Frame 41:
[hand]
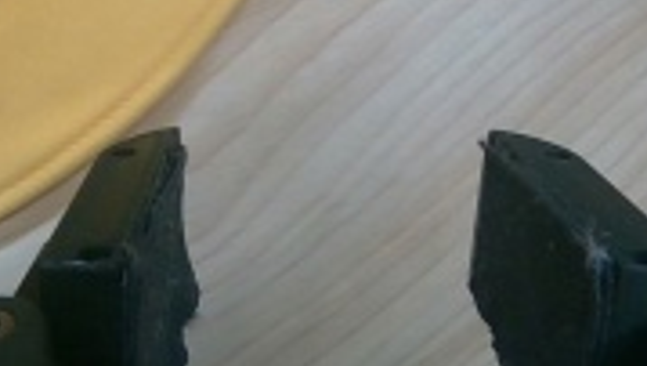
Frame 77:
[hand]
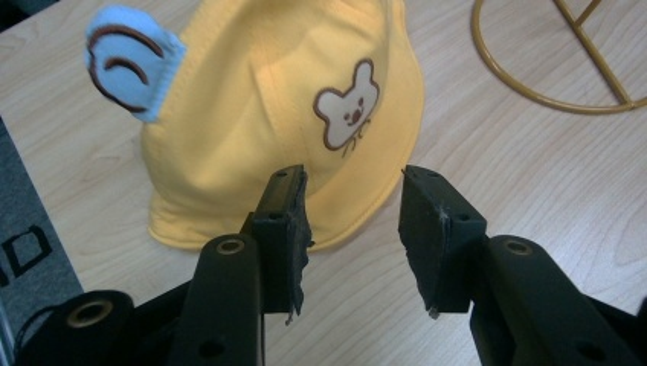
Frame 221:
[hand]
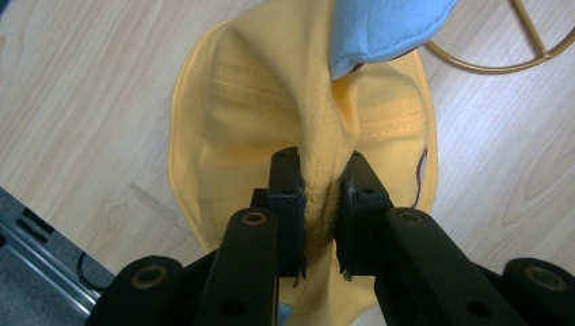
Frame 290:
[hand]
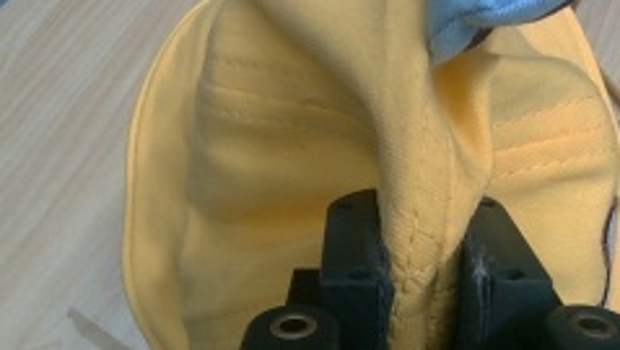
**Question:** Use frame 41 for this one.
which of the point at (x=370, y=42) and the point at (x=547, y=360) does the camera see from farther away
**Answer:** The point at (x=370, y=42).

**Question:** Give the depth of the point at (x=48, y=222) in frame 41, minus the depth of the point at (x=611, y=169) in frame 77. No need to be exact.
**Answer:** -6 centimeters.

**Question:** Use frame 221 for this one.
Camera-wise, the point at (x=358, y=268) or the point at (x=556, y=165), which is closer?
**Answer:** The point at (x=358, y=268).

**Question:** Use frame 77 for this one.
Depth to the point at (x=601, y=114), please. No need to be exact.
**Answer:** 24 centimeters.

